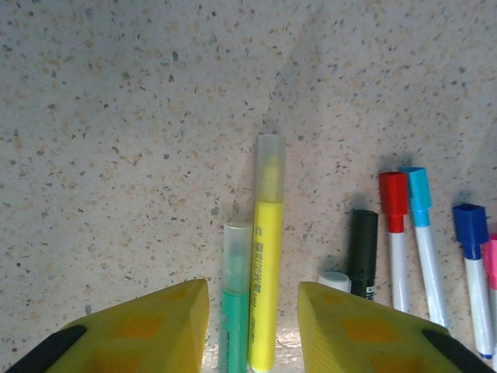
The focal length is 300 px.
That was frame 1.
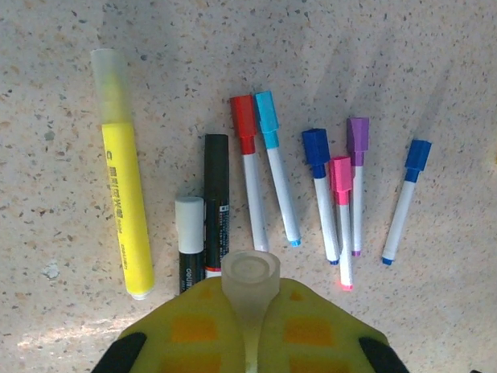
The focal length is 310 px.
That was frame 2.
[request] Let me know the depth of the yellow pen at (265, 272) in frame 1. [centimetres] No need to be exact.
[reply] 16
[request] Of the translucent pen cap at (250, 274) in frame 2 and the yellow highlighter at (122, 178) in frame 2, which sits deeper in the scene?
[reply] yellow highlighter
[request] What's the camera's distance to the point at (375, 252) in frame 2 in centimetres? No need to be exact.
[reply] 27
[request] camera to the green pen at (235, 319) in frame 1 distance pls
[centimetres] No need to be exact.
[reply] 16
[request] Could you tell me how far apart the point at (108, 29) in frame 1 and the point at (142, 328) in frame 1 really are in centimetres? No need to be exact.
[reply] 14
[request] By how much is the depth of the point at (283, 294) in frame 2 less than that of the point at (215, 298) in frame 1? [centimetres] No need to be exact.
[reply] 9
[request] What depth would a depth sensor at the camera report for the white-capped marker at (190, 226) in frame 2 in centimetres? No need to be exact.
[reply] 18
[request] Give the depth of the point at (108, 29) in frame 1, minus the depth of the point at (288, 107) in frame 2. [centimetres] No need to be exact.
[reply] -6
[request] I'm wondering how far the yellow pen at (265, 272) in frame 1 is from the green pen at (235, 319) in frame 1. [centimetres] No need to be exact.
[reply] 3
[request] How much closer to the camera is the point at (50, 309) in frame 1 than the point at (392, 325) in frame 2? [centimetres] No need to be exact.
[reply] 14
